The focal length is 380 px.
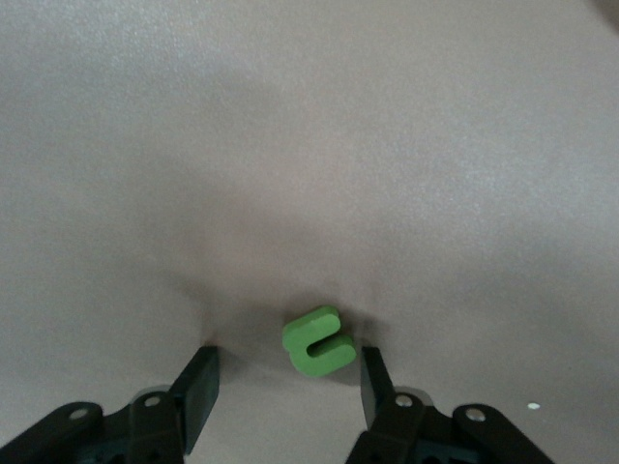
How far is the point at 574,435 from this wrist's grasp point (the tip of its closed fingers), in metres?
0.131

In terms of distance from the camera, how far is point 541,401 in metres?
0.163

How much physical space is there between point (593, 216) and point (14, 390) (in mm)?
242

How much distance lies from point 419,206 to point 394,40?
2.34 inches

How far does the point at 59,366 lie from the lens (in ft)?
0.492

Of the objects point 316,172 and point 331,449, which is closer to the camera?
point 316,172

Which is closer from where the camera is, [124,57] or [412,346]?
[124,57]

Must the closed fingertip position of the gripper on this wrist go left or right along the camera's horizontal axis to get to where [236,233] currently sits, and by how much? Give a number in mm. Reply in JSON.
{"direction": "left", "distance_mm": 18}

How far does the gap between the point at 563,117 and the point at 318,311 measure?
0.116 metres

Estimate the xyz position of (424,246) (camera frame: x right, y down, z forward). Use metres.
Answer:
(0.043, 0.004, 0.145)

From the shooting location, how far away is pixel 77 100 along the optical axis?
12.9 cm

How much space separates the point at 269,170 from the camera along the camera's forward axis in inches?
5.38

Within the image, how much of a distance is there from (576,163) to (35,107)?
7.78 inches

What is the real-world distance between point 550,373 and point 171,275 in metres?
0.164

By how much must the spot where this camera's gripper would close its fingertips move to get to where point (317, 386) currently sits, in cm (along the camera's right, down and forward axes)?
(1.2, 0.1, -0.8)

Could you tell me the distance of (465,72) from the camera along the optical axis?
132mm

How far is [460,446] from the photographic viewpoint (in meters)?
0.101

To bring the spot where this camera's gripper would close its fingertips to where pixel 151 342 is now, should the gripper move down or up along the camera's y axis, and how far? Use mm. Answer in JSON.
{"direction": "up", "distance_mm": 20}

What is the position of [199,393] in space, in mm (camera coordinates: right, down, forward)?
(-40, 56, 133)

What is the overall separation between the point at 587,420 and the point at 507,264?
86 mm

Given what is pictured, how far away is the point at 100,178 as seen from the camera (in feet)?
0.442

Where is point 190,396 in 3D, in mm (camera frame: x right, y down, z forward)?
(-40, 53, 122)

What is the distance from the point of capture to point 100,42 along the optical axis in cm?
12.5

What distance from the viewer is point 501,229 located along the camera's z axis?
0.477 ft

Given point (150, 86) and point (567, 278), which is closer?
point (150, 86)
